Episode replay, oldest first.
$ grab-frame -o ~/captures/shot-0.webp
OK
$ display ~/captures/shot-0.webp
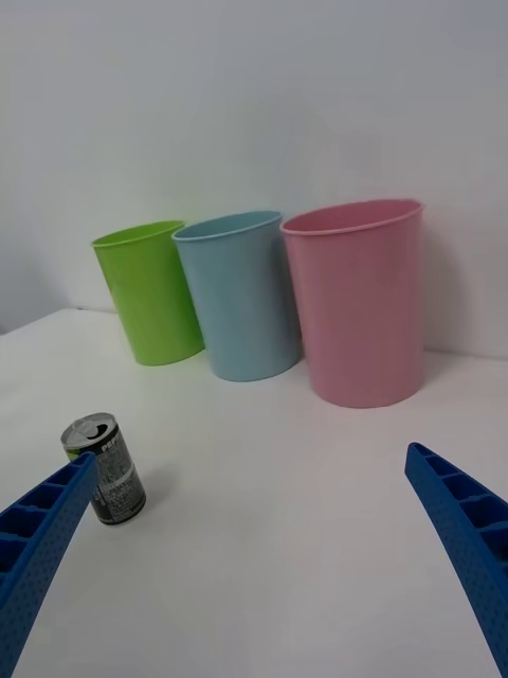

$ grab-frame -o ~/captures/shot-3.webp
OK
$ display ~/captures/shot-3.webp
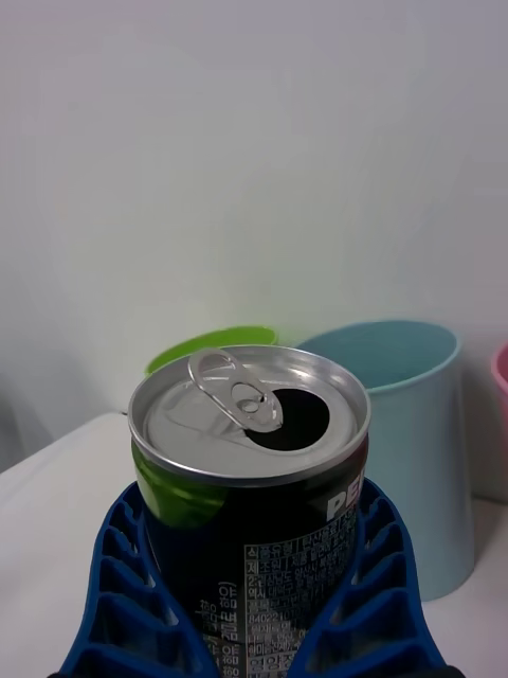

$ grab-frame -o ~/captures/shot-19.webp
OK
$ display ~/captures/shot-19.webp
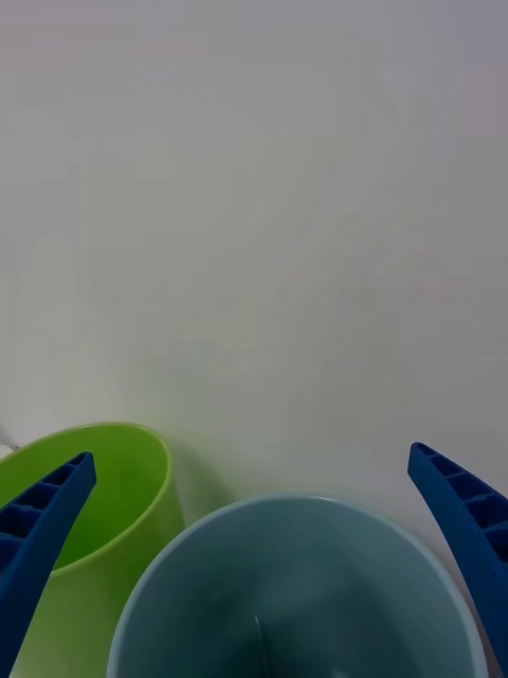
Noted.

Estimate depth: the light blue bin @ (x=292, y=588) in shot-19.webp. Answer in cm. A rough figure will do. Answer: 28 cm
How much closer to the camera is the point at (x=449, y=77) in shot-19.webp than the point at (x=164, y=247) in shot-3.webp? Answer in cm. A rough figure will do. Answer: 48 cm
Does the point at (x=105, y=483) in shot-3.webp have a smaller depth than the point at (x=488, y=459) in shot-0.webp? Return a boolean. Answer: False
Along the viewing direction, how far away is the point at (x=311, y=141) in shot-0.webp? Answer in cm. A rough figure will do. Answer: 57 cm
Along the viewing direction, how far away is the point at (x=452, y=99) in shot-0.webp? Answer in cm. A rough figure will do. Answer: 46 cm
